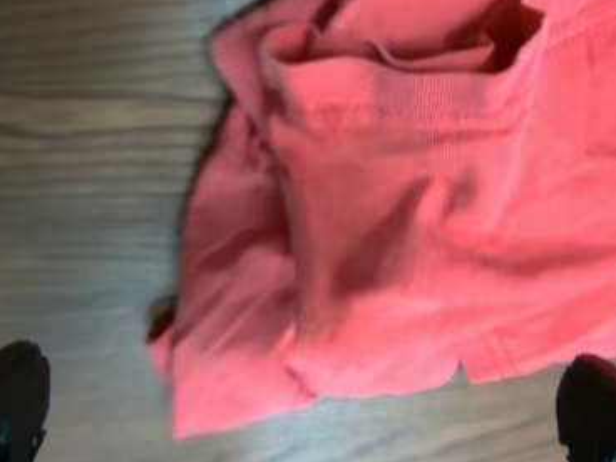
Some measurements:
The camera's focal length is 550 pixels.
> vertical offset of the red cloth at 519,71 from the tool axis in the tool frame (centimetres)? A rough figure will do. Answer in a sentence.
The TCP, moving up or down in the tool frame to center on the red cloth at 519,71, needs to go 3 centimetres up.
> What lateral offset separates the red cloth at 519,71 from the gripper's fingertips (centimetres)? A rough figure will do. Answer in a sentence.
I need to move sideways to line up with the red cloth at 519,71, and the move is 7 centimetres to the right.
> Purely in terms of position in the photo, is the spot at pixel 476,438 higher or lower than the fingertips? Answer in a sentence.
In the photo, the spot at pixel 476,438 appears lower than the fingertips.
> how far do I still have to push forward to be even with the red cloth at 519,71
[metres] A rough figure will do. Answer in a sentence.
Projected onto the approach axis, the distance from the fingertips to the red cloth at 519,71 comes to 0.09 metres.
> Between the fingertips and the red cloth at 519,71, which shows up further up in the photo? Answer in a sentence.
The red cloth at 519,71 is further up in the photo.
